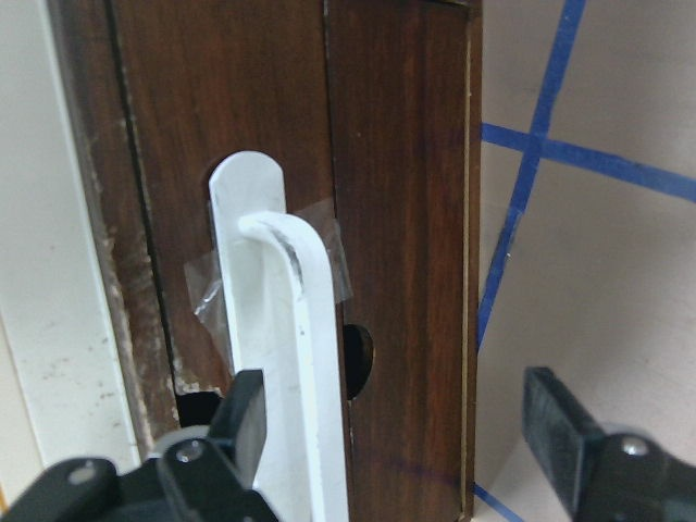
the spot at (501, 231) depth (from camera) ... 290 mm.
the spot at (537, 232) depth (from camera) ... 275 mm.
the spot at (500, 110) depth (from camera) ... 271 mm.
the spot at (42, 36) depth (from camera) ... 130 mm.
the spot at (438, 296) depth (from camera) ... 281 mm.
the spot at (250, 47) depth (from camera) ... 172 mm.
